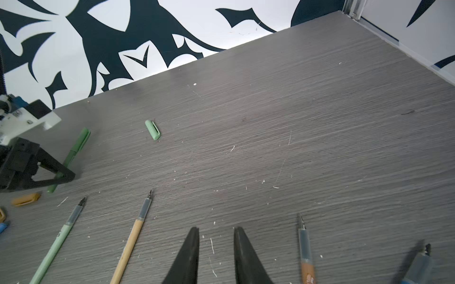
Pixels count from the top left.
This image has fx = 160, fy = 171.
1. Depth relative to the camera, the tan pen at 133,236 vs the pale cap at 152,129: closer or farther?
closer
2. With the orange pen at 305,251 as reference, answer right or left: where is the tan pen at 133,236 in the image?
left
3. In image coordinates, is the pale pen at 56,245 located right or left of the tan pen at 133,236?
left
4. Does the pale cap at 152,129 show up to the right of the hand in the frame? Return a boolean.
False
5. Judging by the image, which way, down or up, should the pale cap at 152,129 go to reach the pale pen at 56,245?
down
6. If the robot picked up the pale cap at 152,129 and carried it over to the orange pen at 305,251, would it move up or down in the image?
down
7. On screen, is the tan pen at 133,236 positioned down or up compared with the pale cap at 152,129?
down
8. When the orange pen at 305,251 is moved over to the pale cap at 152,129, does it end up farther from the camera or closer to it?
farther
